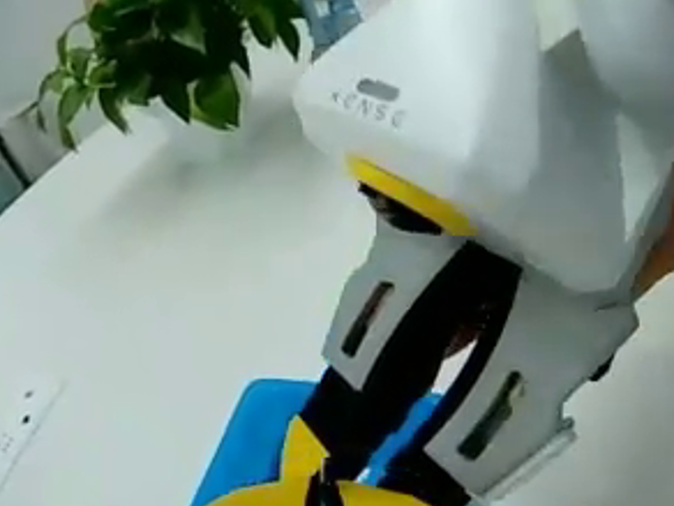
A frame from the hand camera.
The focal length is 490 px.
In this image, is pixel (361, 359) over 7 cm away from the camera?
yes
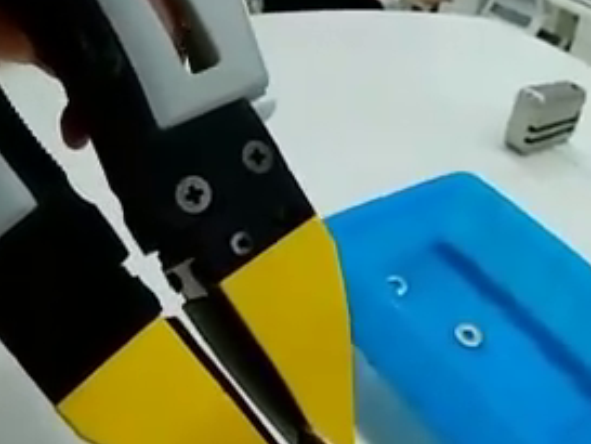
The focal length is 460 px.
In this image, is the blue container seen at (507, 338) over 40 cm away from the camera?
no
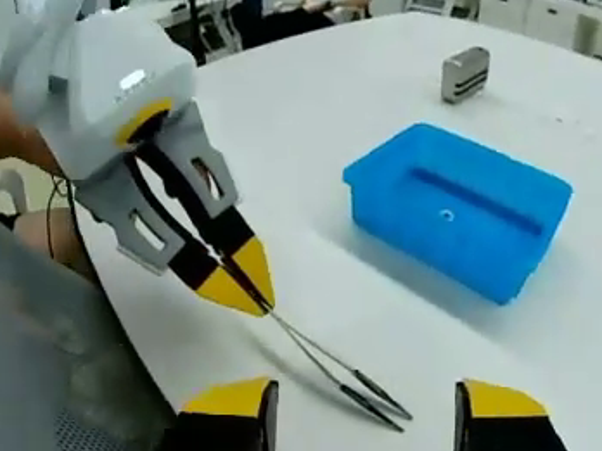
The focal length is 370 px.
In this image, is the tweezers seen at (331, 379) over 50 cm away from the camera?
no
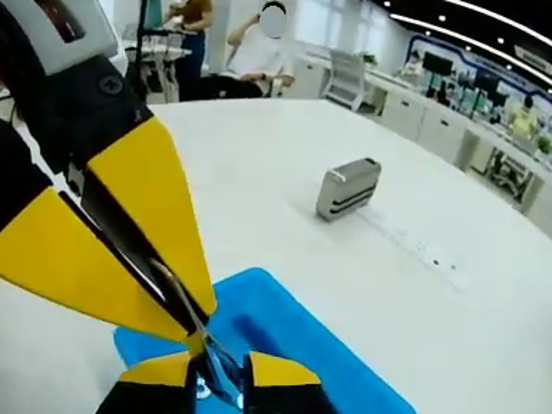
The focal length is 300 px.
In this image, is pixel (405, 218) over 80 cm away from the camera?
no
